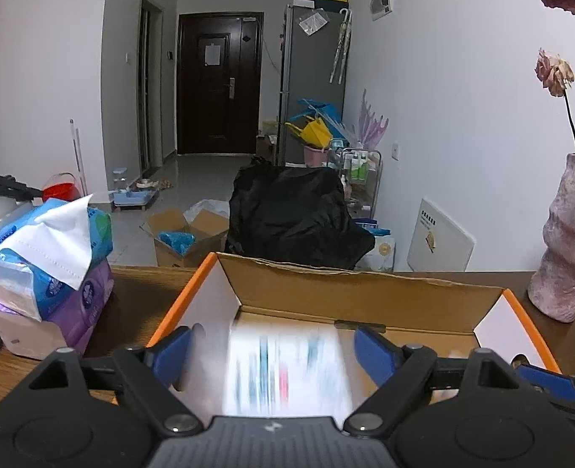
Question: What's the additional depth of point (258, 77) compared with point (361, 70)?
Answer: Estimated 185 cm.

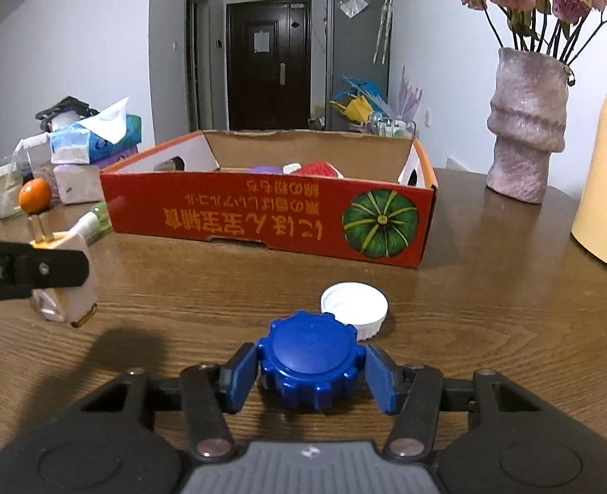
Question: What's the additional depth of point (542, 42) compared with point (143, 402)?
Answer: Estimated 24 cm.

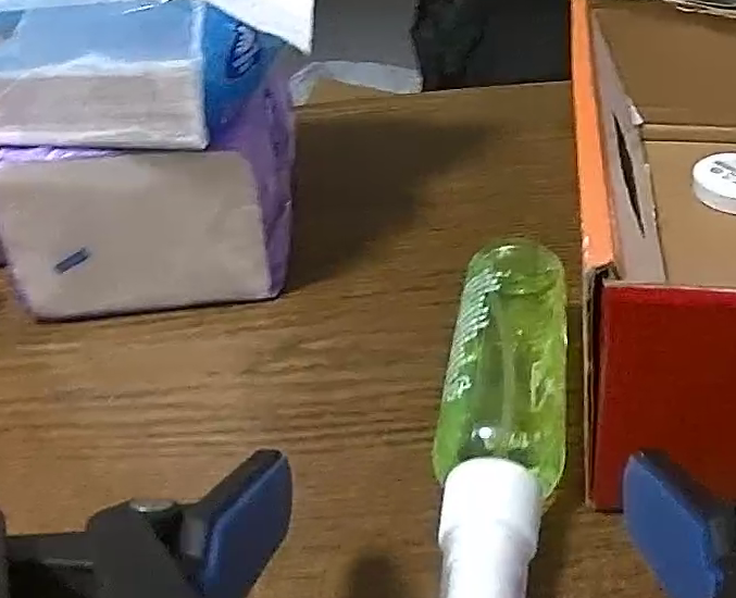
Question: What's the additional depth of point (485, 139) compared with point (172, 37)?
Answer: Estimated 14 cm.

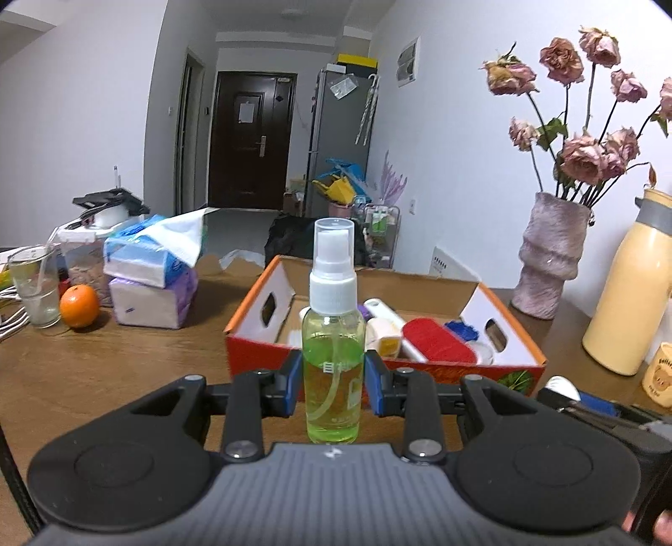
Question: What's the additional depth of point (261, 63) compared with point (156, 402)?
Answer: Estimated 356 cm.

